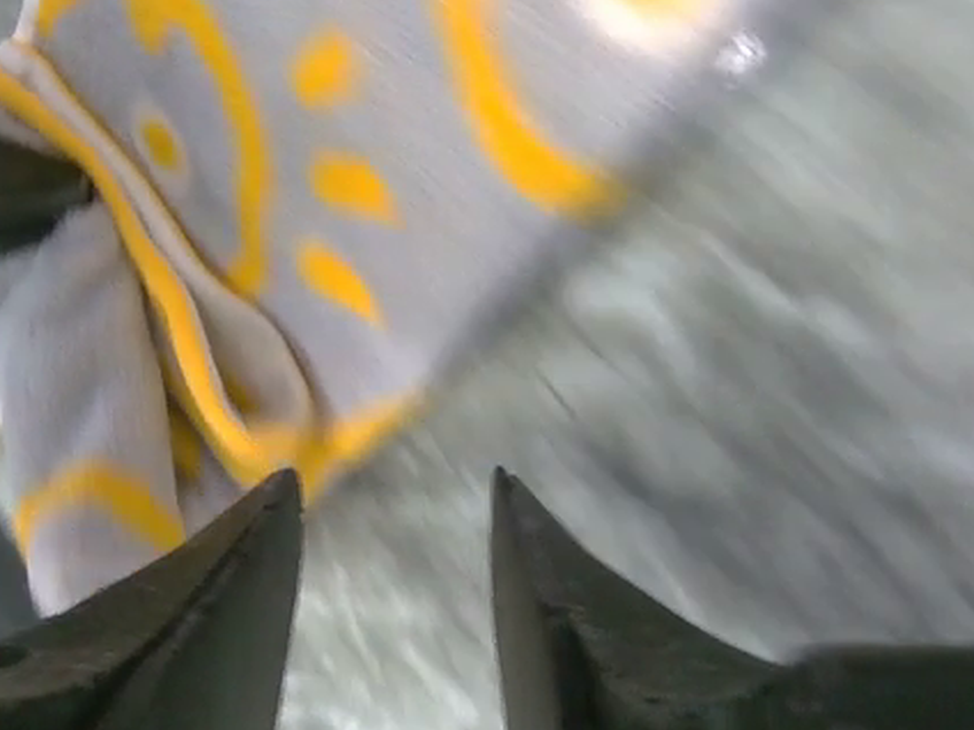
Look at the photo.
Depth to the towel seen at (352, 74), please. (Unit: inches) A rough figure will do. 6
